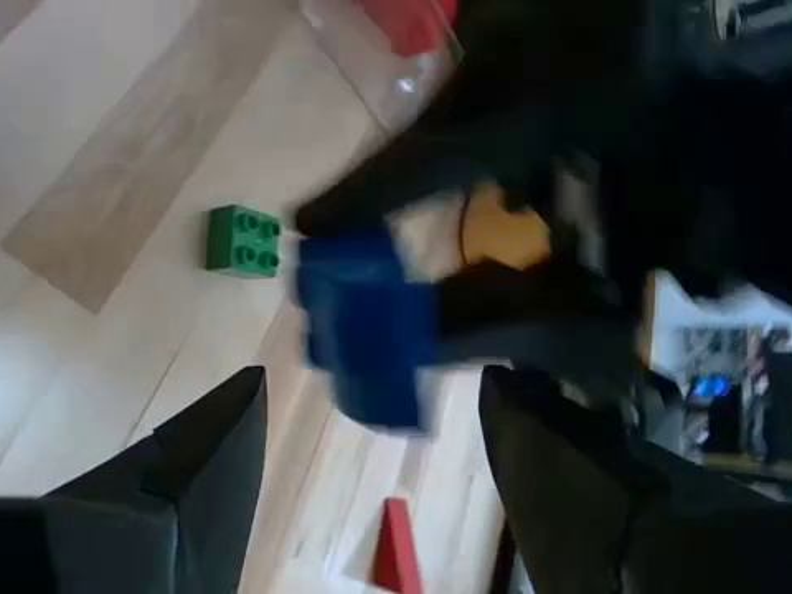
### Tearing strips off a print of this image starting at its bottom, which of the green block at column 243, row 230 or the red block at column 398, row 553 is torn away first?
The red block

### If the robot grabbed at the view's centre and missed the green block at column 243, row 230, which way should the next attempt move, right or left?
Left

### Which side edge of the frame is the green block at column 243, row 230 closest to: right or left?
Left

### If the photo were read like a map with north at the top, which of the red block at column 398, row 553 or the green block at column 243, row 230 would be further north?
The green block

